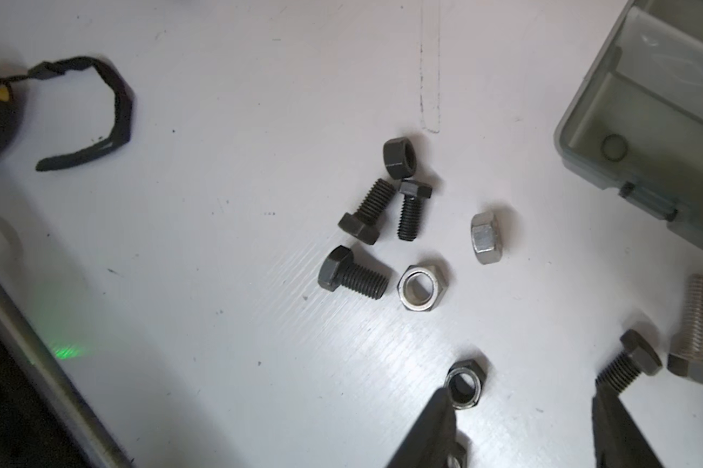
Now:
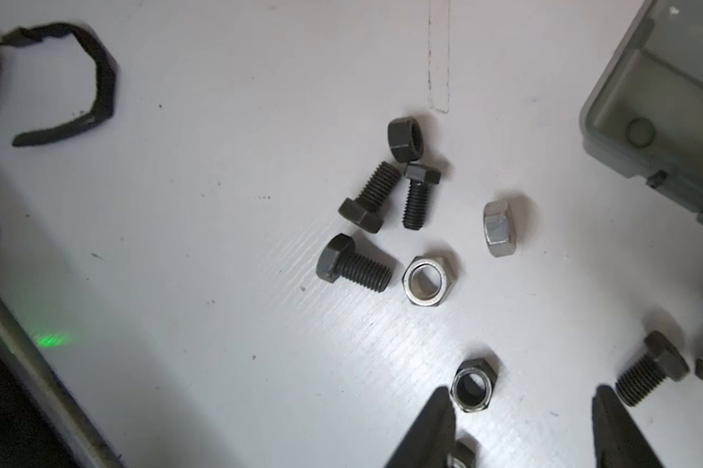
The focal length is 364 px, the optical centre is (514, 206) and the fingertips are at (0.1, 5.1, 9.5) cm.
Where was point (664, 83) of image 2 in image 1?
[637, 102]
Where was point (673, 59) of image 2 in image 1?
[641, 80]
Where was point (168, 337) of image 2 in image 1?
[178, 346]
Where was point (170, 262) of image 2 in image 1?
[181, 275]
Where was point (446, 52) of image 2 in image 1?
[437, 77]
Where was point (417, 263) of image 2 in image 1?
[410, 271]
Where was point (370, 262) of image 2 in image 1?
[367, 272]
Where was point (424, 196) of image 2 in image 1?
[417, 209]
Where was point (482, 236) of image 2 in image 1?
[470, 245]
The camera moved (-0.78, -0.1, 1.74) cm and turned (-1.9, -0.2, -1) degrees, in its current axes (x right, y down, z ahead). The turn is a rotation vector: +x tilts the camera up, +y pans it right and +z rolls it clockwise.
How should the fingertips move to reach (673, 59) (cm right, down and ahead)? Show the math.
Match in image 1: (641, 80)
Lens distortion: small
Without the rotation = (641, 80) rotated by (1.9, 0.2, 1) degrees = (646, 68)
Disparity in x = 646 - 673 = -27 px
Pixels from centre = 646 - 514 = 132 px
Depth = (focal length * move right - pixels from centre * move ahead) / disparity = (364 * (-0.78) - 132 * 1.74) / (-27) = (-283.92 - 229.68) / (-27) = -513.6 / (-27) = 19.0 cm
Right of the camera ~ 8.3 cm
Down from the camera ~ -7.2 cm
Offset = (right, down, depth) - fingertips = (8.3, -7.2, 19.0) - (0.1, 5.1, 9.5) = (8.2, -12.3, 9.5) cm
If I closed now, would that point be between the fingertips? no
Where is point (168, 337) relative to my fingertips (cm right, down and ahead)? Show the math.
Match in image 1: (178, 346)
Lens distortion: small
Without the rotation = (178, 346) rotated by (1.9, 0.2, 1) degrees = (182, 326)
Disparity in x = 182 - 168 = 14 px
Pixels from centre = 182 - 514 = -332 px
Depth = (focal length * move right - pixels from centre * move ahead) / disparity = (364 * (-0.78) - (-332) * 1.74) / 14 = (-283.92 - (-577.68)) / 14 = 293.76 / 14 = 21.0 cm
Right of the camera ~ -20.1 cm
Down from the camera ~ 7.1 cm
Offset = (right, down, depth) - fingertips = (-20.1, 7.1, 21.0) - (0.1, 5.1, 9.5) = (-20.2, 2.0, 11.5) cm
If I closed now, would that point be between the fingertips? no
